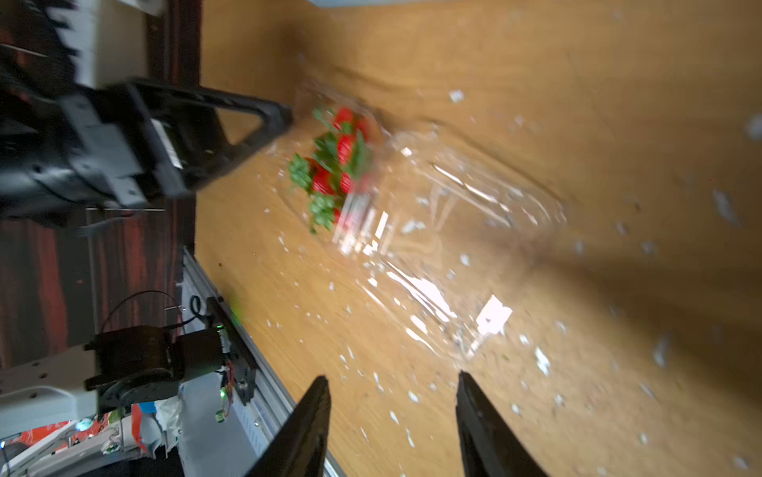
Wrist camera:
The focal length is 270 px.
offset to the red strawberry at pixel (345, 146), gripper frame:
Left by 0.028 m, up by 0.057 m and forward by 0.137 m
